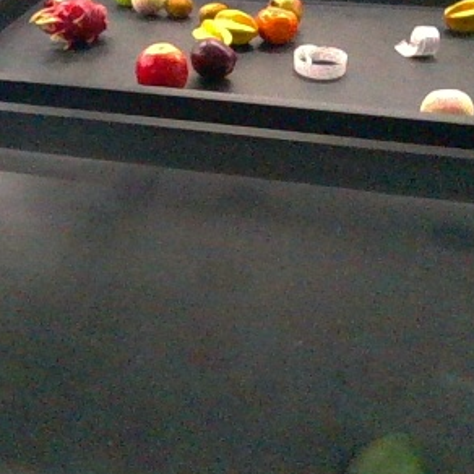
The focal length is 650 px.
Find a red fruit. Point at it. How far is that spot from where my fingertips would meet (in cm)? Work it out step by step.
Where the fingertips would meet: pixel (231, 288), depth ≈ 10.0 cm
Red fruit: pixel (159, 62), depth ≈ 113.4 cm
Ahead = object depth − fingertip depth = 113.4 − 10.0 = 103.4 cm
Right of the fingertips ≈ -4.4 cm
Down from the fingertips ≈ -16.3 cm
Distance = √(ahead² + right² + down²) = √(103.4² + (-4.4)² + (-16.3)²) = 104.8 cm
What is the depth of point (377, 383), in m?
0.610
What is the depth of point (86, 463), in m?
0.546
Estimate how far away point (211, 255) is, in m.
0.769
